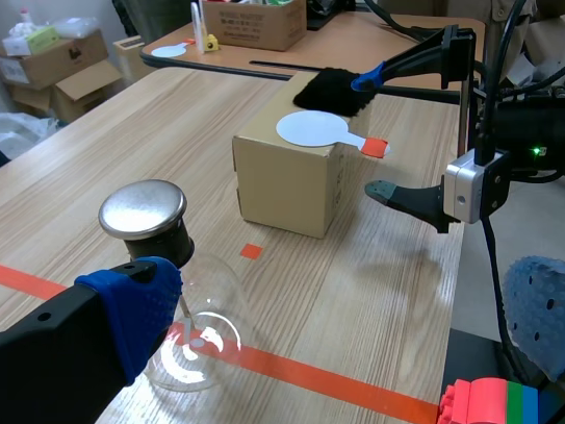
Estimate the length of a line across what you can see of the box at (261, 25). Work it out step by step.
True size: about 21.3 cm
Endpoints: (206, 26), (306, 25)
Size in the image = sqrt((306 - 206)^2 + (26 - 25)^2) = 100 px
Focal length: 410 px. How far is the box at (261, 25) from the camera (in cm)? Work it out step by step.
Depth = focal length * true size / size in the image = 410 * 21.3 / 100 = 87.3 cm
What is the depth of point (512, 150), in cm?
28.7
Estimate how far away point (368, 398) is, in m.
0.315
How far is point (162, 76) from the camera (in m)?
0.751
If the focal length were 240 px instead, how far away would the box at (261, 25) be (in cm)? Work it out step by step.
Depth = focal length * true size / size in the image = 240 * 21.3 / 100 = 51.1 cm
